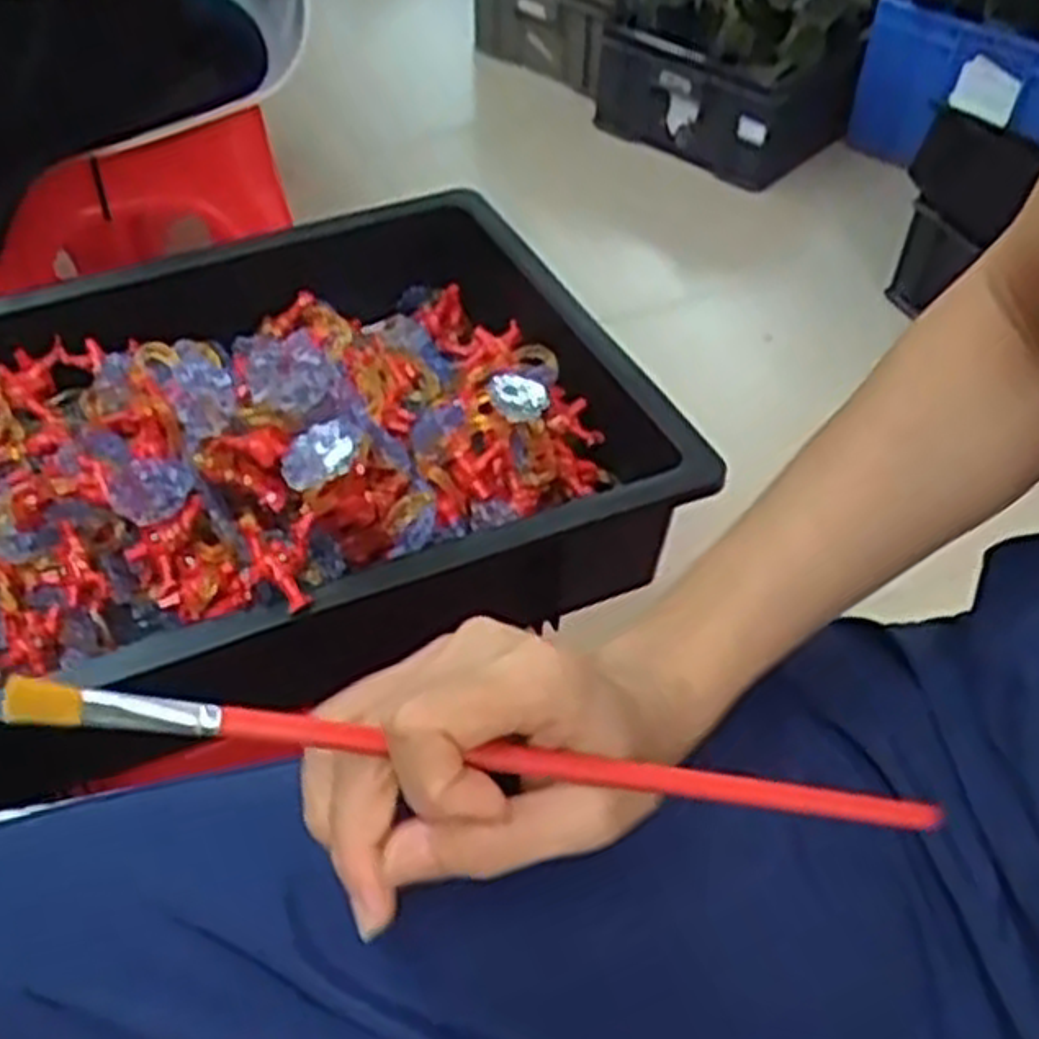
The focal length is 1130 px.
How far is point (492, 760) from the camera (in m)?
0.304
